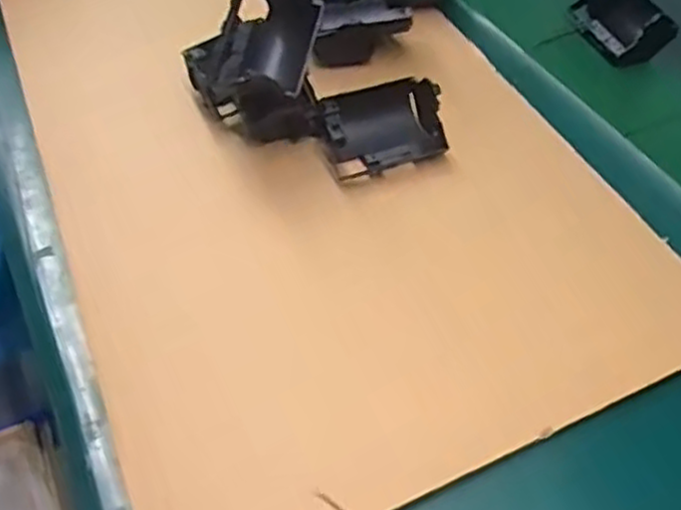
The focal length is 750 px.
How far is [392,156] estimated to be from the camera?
446 millimetres

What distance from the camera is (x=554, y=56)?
57.2cm

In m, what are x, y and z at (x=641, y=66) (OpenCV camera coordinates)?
(0.227, -0.142, 0.547)

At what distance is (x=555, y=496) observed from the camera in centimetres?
33.4

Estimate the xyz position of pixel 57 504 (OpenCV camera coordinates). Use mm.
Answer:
(-308, 269, 863)

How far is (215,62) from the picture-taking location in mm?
442

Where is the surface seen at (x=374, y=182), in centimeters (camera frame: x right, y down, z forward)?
(2.1, -4.4, 44.2)

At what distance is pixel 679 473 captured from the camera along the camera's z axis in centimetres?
34.0

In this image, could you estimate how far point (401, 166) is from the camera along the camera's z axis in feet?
1.46

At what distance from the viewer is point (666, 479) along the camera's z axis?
1.110ft

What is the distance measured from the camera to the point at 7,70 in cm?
51.9

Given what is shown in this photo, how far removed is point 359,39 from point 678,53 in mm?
241

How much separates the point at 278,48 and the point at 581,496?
28.3 cm

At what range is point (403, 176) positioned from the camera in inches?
17.50
